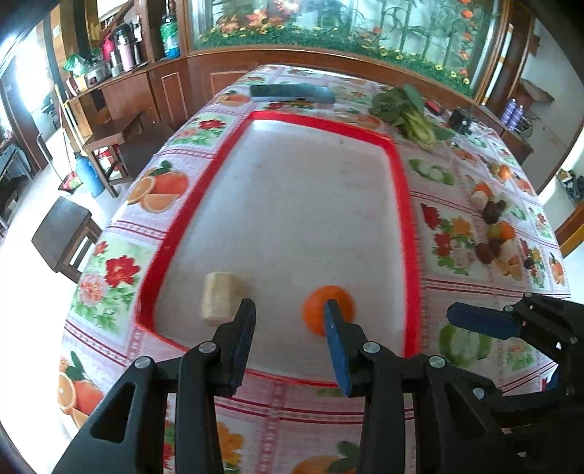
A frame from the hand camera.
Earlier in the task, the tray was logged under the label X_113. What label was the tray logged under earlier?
X_113

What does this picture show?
Black gripper fingers reach toward a red-rimmed white tray that holds a pale chunk and a round orange item.

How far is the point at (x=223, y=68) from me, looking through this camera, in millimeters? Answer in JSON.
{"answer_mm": 934}

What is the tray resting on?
A table with a fruit and flower print cloth

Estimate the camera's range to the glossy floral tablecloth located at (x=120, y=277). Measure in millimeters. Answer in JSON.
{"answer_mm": 165}

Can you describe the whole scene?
A white tray with a red rim sits on a table covered in a fruit and flower print cloth, holding a pale chunk and a round orange item. Leafy greens and several small round items lie on the table beyond and to the right of the tray. Black gripper fingers reach in from the bottom and right, and there are stools and a wooden ledge with bottles in the background.

